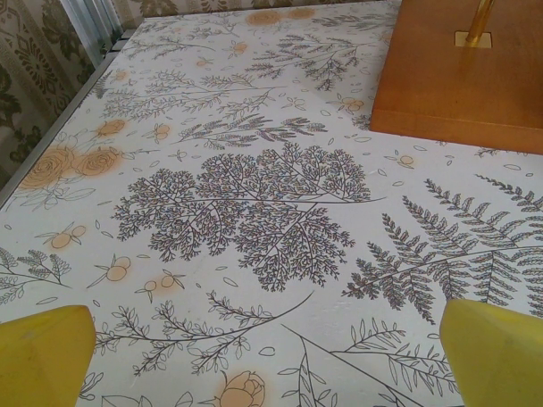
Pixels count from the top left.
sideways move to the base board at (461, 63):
Right by 14.2 centimetres.
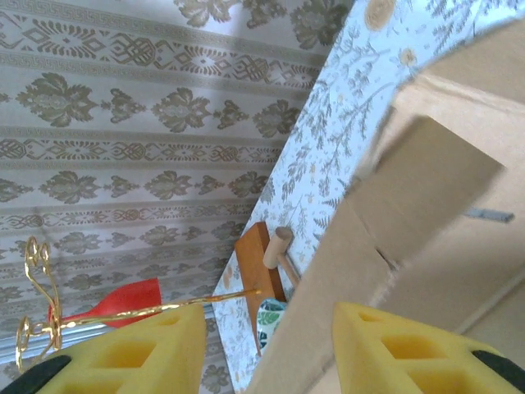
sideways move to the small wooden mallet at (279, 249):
Right by 2.3 centimetres.
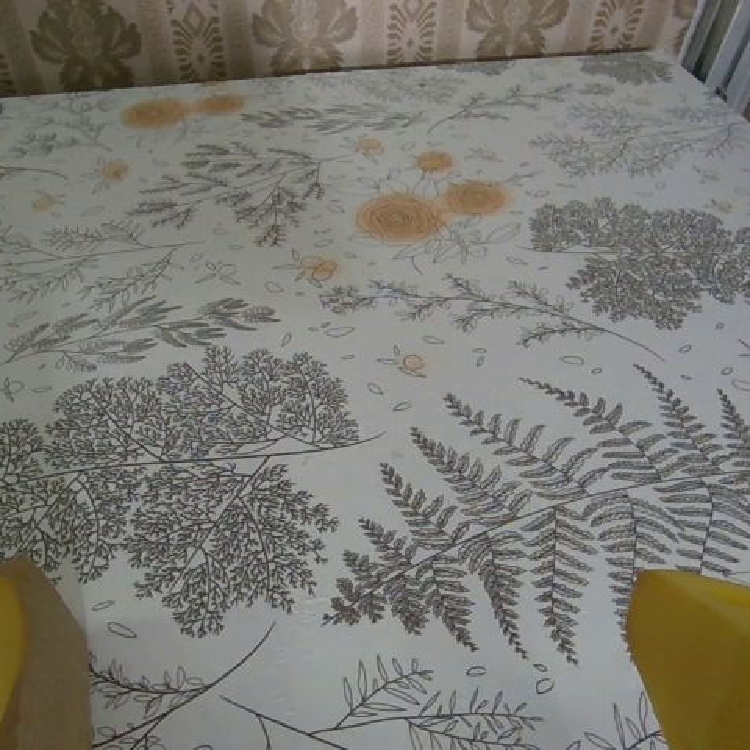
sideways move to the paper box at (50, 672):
Left by 6.1 centimetres.
